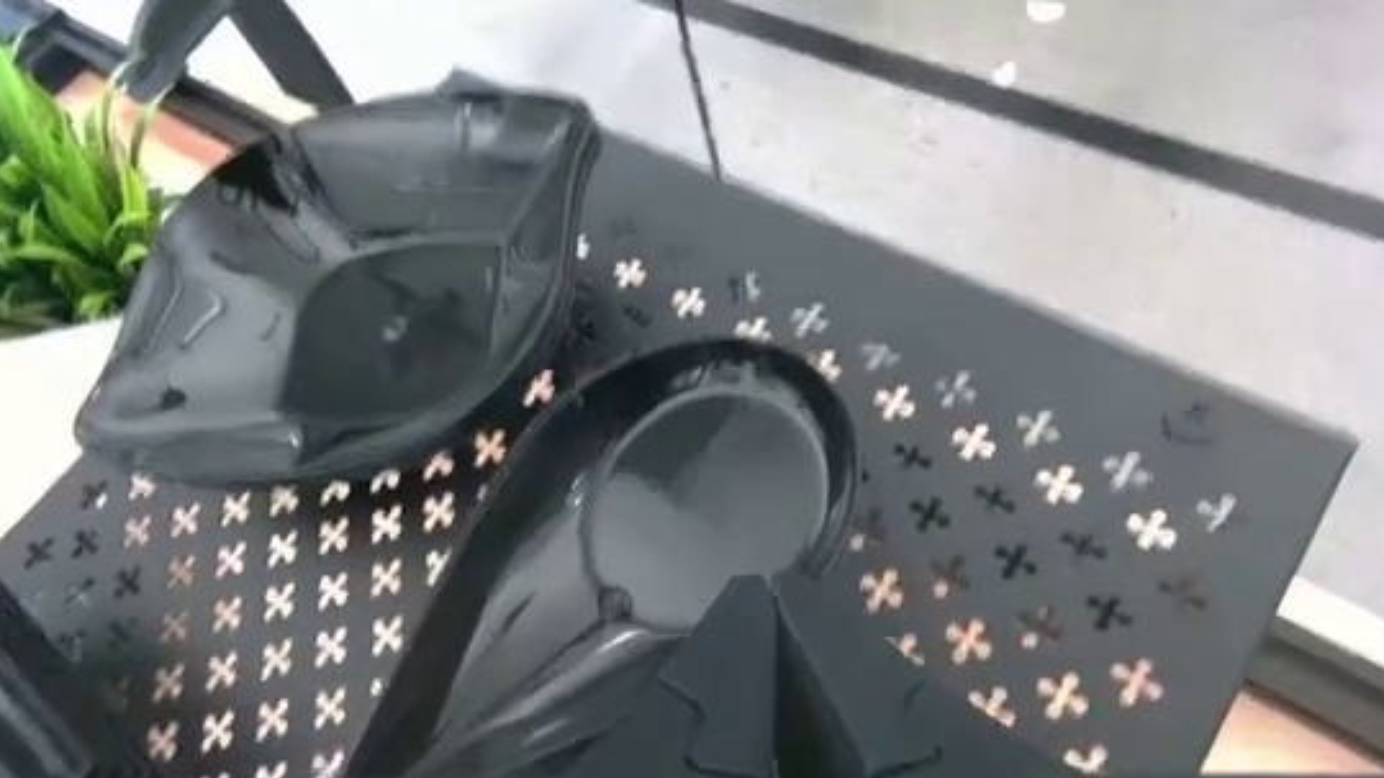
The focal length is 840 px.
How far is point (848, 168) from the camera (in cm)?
139.7
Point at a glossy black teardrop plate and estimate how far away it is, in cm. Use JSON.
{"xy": [353, 291], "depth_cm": 17.4}
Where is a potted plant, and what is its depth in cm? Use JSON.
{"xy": [21, 206], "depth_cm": 26.8}
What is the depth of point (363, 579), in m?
0.162
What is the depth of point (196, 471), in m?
0.150
